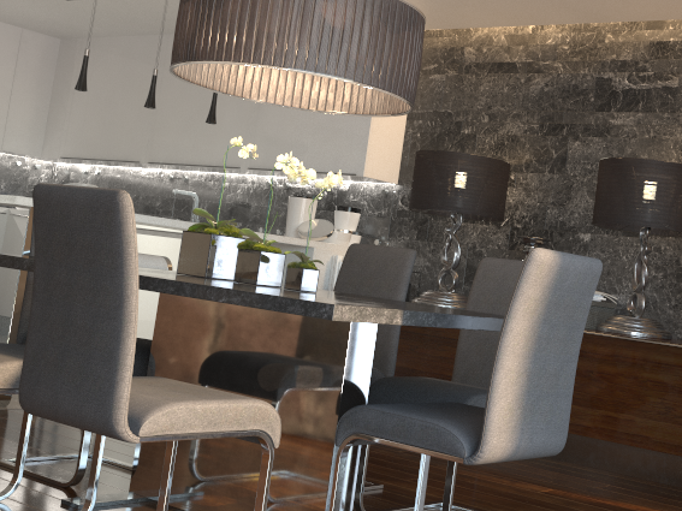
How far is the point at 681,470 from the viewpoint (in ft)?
16.4

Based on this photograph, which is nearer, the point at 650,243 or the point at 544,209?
the point at 650,243

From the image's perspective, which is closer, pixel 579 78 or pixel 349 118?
pixel 579 78

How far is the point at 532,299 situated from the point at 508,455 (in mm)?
410

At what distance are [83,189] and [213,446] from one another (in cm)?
123

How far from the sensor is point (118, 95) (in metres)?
8.93

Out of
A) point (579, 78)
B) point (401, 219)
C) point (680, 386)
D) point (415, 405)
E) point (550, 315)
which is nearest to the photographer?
point (550, 315)

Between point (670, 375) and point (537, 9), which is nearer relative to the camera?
point (670, 375)

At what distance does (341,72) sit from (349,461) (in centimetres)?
117

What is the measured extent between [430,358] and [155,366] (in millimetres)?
2557

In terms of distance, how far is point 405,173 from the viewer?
286 inches

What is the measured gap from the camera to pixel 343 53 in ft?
10.6

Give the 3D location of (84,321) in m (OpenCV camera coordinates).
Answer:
(-0.58, 0.15, 2.62)

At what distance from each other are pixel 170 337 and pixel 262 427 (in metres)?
1.00

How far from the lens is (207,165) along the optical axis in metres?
8.11

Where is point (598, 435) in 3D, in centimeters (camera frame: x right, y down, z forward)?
(130, 92, 530)

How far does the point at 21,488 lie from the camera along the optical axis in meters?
3.79

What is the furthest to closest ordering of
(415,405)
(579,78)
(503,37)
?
(503,37) > (579,78) > (415,405)

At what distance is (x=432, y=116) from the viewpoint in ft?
23.5

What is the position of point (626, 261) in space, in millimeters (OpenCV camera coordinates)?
(1658, 43, 6047)

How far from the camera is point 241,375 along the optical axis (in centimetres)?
351

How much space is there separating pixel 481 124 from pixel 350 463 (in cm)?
399

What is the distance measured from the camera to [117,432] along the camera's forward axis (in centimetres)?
255
